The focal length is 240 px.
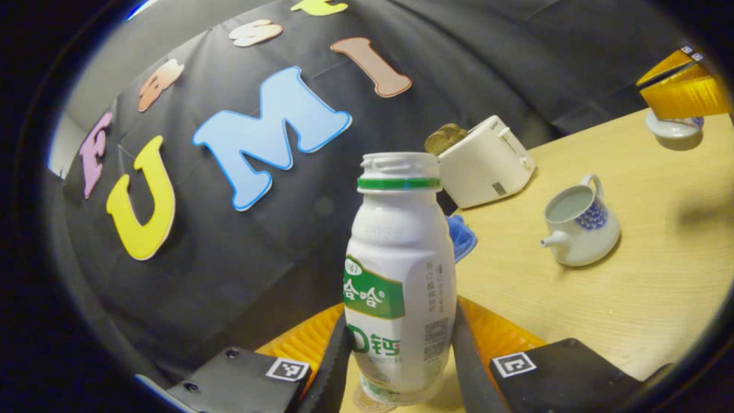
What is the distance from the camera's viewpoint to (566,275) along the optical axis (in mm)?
169

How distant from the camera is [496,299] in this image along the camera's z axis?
0.750 feet

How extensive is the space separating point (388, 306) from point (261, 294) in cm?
57.5

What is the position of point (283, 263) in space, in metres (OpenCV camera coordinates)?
(-0.215, 0.165, 0.560)

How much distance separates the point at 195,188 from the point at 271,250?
1.000 feet

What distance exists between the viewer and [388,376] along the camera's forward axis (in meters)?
0.10

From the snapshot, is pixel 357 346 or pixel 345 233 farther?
pixel 345 233

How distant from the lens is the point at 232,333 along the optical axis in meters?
0.51

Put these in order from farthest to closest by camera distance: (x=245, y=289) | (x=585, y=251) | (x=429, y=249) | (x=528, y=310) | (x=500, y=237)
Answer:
(x=245, y=289) → (x=500, y=237) → (x=528, y=310) → (x=585, y=251) → (x=429, y=249)

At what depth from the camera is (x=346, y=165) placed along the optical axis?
2.032 feet

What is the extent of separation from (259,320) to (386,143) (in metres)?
0.67

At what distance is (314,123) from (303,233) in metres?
0.34

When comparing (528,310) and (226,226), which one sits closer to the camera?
(528,310)

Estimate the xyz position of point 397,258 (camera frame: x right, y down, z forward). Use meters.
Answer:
(0.012, 0.024, 0.092)

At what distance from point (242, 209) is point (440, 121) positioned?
669 mm

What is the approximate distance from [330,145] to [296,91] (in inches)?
9.49

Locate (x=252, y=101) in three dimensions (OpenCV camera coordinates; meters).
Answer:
(-0.364, -0.359, 0.598)

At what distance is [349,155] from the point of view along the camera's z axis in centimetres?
62.5

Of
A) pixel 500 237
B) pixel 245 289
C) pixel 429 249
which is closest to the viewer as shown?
pixel 429 249

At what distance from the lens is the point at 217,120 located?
1.874 ft

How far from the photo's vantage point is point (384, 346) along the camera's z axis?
0.316ft

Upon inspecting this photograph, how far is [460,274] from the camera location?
34.4 centimetres

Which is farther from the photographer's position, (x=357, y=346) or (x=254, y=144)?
(x=254, y=144)
